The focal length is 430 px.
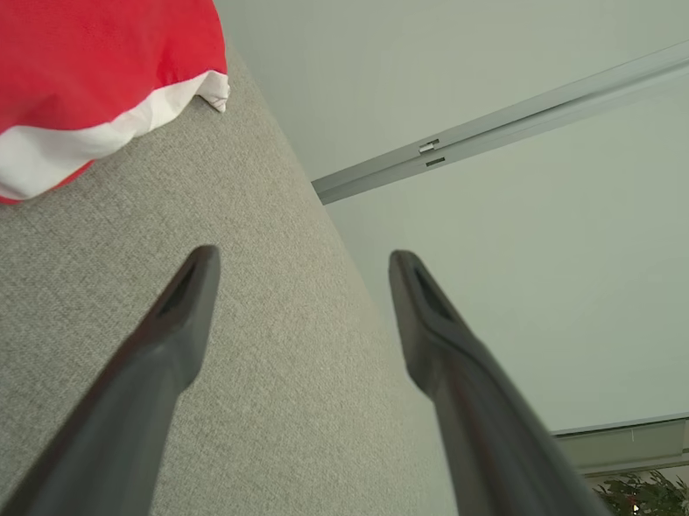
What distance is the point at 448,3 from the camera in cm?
60.8

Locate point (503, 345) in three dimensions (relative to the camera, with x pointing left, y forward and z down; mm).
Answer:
(-376, 1082, 209)

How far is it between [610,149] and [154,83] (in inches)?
30.61

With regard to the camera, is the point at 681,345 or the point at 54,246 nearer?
the point at 54,246

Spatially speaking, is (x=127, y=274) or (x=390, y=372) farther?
(x=390, y=372)

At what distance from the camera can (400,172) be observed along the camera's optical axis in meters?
0.799

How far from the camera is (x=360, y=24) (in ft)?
2.059

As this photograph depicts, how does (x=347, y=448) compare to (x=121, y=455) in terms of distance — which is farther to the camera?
(x=347, y=448)

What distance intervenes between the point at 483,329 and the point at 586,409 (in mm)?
444

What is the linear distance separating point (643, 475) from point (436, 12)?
3.192 metres

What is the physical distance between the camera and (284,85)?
2.256ft

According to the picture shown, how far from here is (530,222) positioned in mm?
859

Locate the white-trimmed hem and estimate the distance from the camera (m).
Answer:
[63,149], 0.129 m

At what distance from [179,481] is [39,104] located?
0.161 meters

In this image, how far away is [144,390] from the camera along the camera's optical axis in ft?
0.218

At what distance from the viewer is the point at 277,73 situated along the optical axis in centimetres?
67.4

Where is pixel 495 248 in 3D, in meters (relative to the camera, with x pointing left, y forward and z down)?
(-0.300, 0.901, -0.020)

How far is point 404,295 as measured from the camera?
0.310ft
